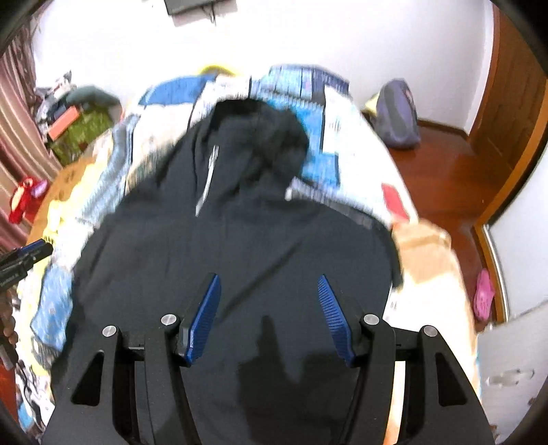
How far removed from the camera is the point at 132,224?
283mm

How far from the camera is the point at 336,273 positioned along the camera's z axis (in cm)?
22.6

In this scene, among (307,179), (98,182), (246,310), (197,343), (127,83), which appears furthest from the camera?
(127,83)

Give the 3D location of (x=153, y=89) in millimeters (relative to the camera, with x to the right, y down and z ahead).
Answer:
(-387, -464, 524)

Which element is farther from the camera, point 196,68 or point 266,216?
point 196,68

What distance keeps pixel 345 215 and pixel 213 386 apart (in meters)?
0.258

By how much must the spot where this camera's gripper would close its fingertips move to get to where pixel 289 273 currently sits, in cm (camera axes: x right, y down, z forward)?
(2.3, 1.7, 10.2)

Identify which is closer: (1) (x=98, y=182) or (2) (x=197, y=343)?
(2) (x=197, y=343)

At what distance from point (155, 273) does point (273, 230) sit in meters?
0.164

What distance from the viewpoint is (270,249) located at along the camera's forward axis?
251 millimetres

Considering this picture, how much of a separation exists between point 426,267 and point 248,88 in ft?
2.001

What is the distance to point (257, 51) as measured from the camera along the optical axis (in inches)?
38.04

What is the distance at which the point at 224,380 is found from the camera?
16.1cm

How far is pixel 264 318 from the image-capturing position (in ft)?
0.666

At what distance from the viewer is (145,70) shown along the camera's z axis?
98.7 centimetres

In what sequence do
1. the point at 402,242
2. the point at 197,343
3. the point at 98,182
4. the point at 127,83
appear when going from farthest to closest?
1. the point at 127,83
2. the point at 98,182
3. the point at 402,242
4. the point at 197,343

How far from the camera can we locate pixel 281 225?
266 millimetres

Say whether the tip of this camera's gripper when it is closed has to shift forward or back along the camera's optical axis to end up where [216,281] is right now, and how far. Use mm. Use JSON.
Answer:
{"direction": "back", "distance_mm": 25}

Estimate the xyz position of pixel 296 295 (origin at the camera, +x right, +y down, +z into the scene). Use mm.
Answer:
(30, 74, 216)

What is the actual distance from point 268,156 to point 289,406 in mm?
323

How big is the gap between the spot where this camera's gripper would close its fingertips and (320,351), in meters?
0.110

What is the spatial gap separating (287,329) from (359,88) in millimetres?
1510

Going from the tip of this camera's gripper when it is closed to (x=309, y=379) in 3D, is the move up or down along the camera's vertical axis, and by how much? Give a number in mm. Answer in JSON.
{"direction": "down", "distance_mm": 108}

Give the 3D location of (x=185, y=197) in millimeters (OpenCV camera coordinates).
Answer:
(-119, -41, 289)

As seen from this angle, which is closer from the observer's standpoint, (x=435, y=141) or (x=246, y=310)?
(x=246, y=310)

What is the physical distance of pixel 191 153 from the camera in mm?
317

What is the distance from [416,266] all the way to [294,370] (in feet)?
0.678
